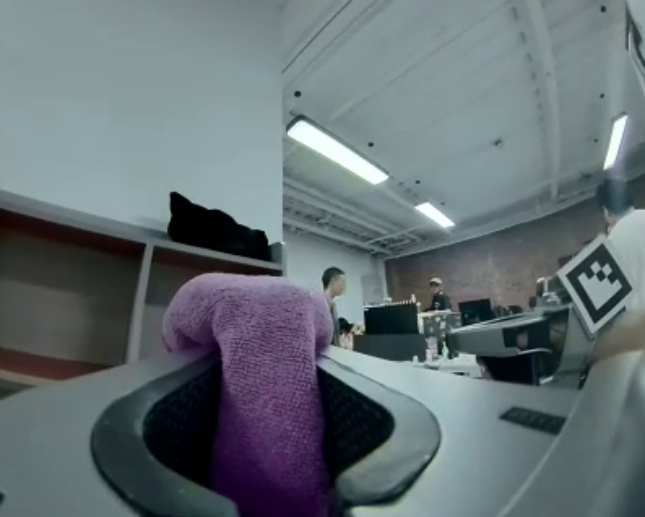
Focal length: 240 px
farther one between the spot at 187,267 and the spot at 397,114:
The spot at 397,114.
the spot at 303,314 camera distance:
0.09 metres.
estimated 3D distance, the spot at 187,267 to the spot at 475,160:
3.54 metres.
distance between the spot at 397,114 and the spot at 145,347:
2.54 metres.
